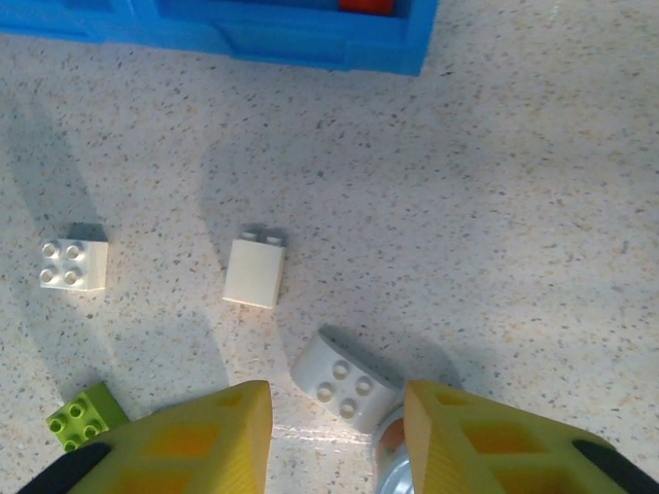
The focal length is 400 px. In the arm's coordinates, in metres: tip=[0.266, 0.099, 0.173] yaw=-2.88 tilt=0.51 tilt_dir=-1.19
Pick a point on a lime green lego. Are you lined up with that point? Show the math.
Lime green lego: at (93, 412)
Spot straight below the gripper: (353, 318)
Error right in the picture ≈ -0.163 m
Error up in the picture ≈ -0.056 m
Picture right, in the arm's axes = (cos(yaw), sin(yaw)) = (cos(-2.88), sin(-2.88)) = (-0.966, -0.259)
Picture up, in the arm's axes = (-sin(yaw), cos(yaw)) = (0.259, -0.966)
Move = error right * picture right + error up * picture up = -0.163 * (-0.966, -0.259) + (-0.056) * (0.259, -0.966) = (0.143, 0.096) m
Goal = tip + move = (0.266, 0.099) + (0.143, 0.096) = (0.409, 0.195) m
Length of the move = sqrt(0.143^2 + 0.096^2) = 0.172 m
Lined up (within 0.02 m)? 0.172 >= 0.02, so no
